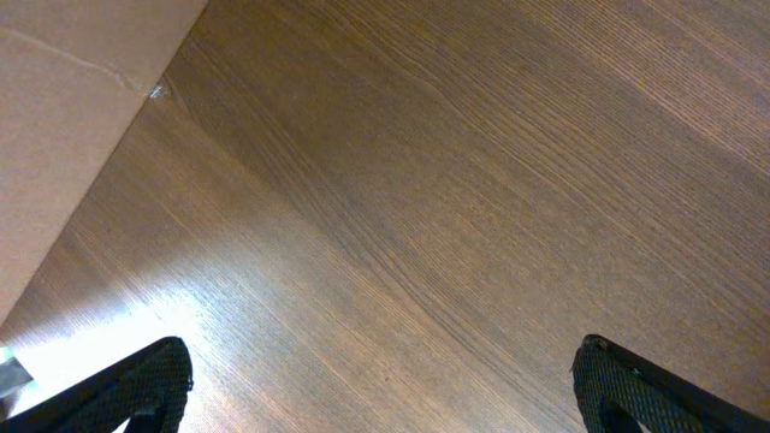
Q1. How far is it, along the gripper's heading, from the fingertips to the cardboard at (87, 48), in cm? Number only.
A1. 32.2

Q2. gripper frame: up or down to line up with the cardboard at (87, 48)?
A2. up

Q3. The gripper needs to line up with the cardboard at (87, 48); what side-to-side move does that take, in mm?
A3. left: 280

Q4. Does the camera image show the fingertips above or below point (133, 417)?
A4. above

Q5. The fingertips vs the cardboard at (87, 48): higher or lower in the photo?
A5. lower

